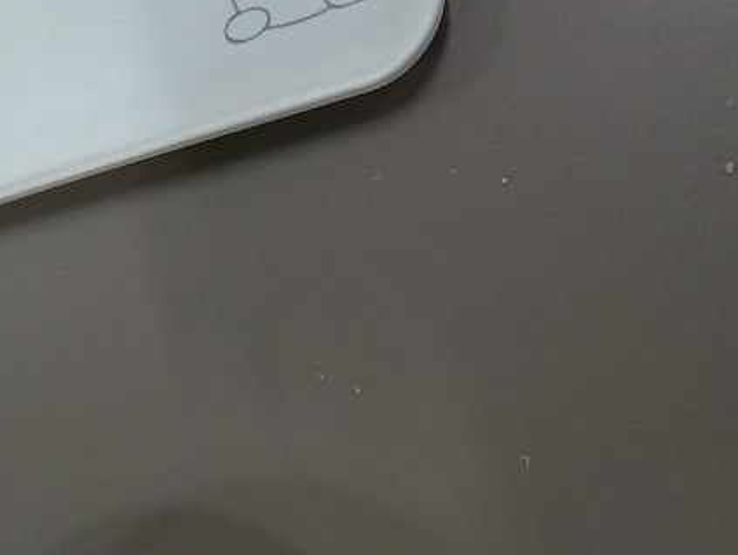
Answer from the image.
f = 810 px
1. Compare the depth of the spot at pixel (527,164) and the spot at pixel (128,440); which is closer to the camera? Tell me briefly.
It's the spot at pixel (527,164).
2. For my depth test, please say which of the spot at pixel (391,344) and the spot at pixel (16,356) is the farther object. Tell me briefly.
The spot at pixel (16,356) is more distant.
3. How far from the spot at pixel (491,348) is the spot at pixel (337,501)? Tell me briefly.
7.9 cm
